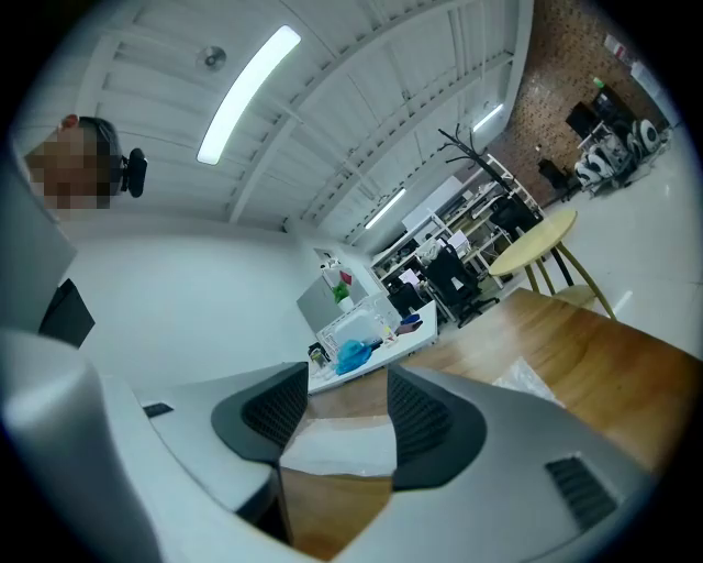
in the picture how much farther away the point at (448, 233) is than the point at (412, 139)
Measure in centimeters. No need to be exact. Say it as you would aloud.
sixty-three centimetres
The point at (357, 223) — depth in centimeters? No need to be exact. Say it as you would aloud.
three hundred seventy centimetres
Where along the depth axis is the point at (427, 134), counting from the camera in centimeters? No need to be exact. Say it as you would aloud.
two hundred fifteen centimetres
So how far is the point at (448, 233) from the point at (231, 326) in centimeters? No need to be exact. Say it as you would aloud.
three hundred forty-four centimetres
